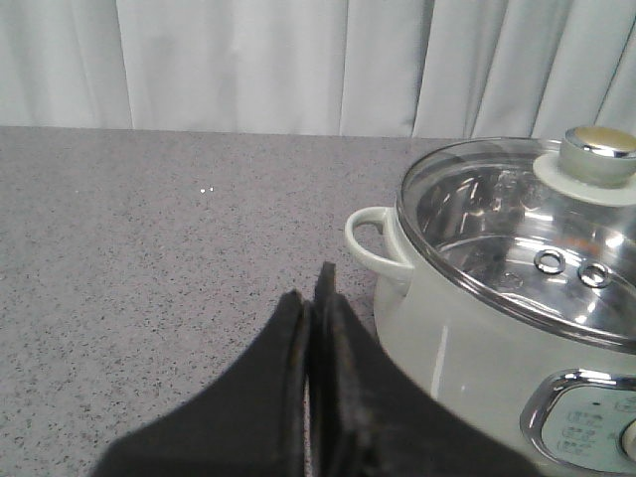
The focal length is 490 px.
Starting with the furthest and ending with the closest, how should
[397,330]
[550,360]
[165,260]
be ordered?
1. [165,260]
2. [397,330]
3. [550,360]

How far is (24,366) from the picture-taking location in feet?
1.258

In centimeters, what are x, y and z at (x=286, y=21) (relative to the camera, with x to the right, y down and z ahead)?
(-4.5, -27.1, 68.1)

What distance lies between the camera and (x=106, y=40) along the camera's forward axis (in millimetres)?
688

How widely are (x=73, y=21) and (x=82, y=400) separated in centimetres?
53.5

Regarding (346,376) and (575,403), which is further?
(575,403)

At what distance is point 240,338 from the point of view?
1.360 ft

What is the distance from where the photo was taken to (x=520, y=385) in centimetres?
27.0

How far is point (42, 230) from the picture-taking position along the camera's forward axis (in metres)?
0.535

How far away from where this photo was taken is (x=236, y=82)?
0.731m

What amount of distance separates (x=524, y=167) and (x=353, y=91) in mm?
364

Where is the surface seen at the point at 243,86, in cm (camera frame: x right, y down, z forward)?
(-11.3, -19.5, 73.5)

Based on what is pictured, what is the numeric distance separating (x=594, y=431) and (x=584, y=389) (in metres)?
0.029

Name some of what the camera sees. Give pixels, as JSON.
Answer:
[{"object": "lid", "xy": [527, 238]}]

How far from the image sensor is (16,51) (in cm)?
69.6

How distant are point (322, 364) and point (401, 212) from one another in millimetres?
235

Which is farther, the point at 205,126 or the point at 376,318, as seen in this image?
the point at 205,126

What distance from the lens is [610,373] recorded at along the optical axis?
0.247 meters
